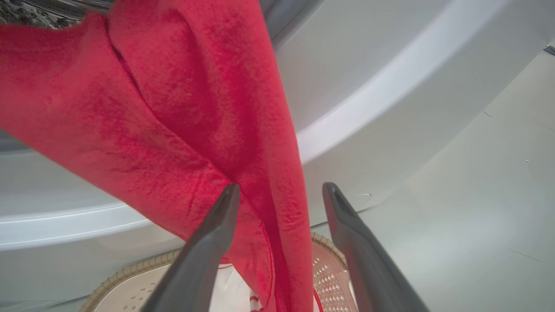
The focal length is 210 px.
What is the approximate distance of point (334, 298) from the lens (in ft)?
0.763

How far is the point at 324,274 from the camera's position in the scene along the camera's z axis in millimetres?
240

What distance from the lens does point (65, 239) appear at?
136 mm
